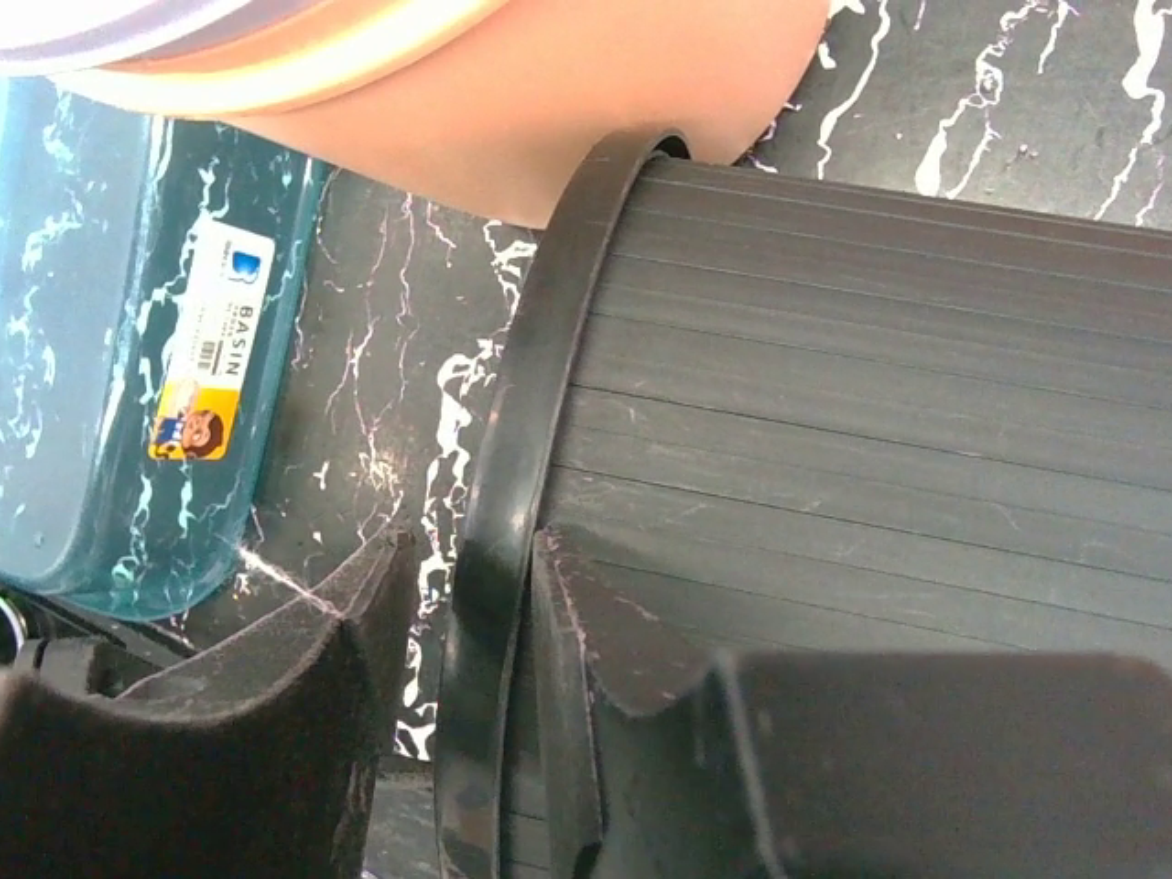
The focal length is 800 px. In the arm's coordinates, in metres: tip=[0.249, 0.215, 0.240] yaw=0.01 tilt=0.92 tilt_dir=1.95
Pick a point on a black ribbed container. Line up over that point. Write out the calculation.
Black ribbed container: at (900, 431)
Where the gripper would land: (468, 541)
Error right in the picture ≈ 0.073 m
Error up in the picture ≈ 0.020 m
Picture right, in the arm's axes = (cos(yaw), sin(yaw)) = (cos(0.01), sin(0.01)) = (1.000, 0.010)
Picture up, in the arm's axes = (-sin(yaw), cos(yaw)) = (-0.010, 1.000)
Move = error right × picture right + error up × picture up = 0.073 × (1.000, 0.010) + 0.020 × (-0.010, 1.000) = (0.073, 0.021) m
Goal = tip + move = (0.249, 0.215) + (0.073, 0.021) = (0.322, 0.236) m
Distance to move = √(0.073² + 0.021²) = 0.076 m
Lined up before moving (within 0.02 m)? 0.076 ≥ 0.02, so no
